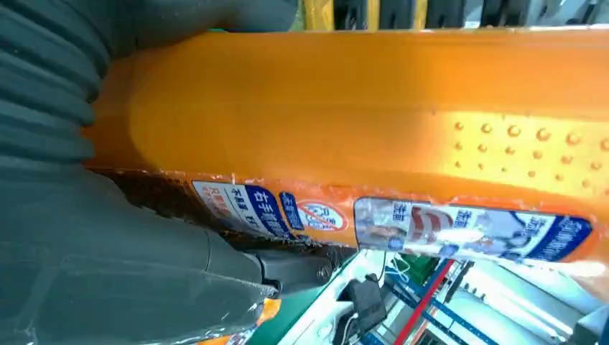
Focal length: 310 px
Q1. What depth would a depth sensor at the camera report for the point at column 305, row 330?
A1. 856mm

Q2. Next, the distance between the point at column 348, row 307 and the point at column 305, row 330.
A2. 170mm

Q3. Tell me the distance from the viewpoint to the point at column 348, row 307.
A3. 958mm

